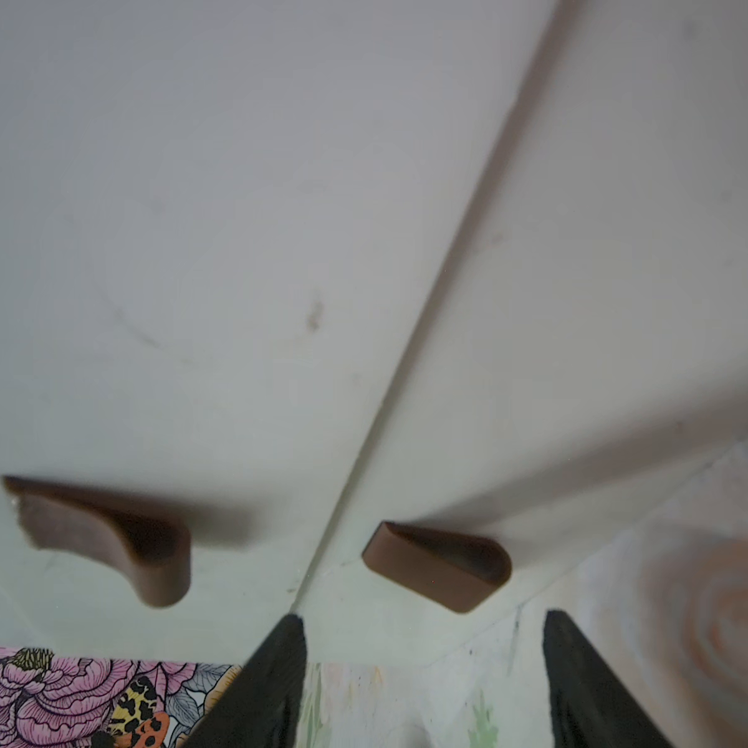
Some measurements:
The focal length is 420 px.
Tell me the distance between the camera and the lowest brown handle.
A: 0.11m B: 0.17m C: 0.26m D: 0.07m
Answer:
A
